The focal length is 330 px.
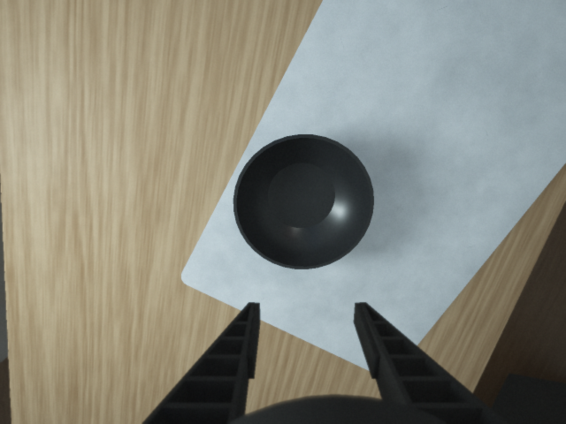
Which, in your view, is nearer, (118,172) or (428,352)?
(118,172)

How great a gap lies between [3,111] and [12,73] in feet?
0.12

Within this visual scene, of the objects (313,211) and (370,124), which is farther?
(313,211)

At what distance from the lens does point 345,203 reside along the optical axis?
0.31 m

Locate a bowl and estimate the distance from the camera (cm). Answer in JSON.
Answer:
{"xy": [303, 201], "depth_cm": 32.0}

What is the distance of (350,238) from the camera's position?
30.4 centimetres

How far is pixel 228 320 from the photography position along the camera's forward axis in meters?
0.37

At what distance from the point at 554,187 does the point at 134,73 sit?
0.41 meters

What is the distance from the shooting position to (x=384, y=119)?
0.30 m

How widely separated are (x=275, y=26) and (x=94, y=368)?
0.42 m

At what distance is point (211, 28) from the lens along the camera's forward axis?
28.1 centimetres

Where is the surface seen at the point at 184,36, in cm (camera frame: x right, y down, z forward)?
(-8.4, -15.0, 28.3)

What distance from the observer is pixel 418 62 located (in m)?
0.29

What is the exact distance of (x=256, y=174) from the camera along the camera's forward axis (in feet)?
0.98

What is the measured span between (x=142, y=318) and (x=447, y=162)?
0.36 meters

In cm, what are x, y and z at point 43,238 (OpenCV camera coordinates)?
(-24.5, 2.7, 33.8)

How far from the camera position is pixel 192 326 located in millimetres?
369

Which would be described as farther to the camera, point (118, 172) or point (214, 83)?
point (118, 172)
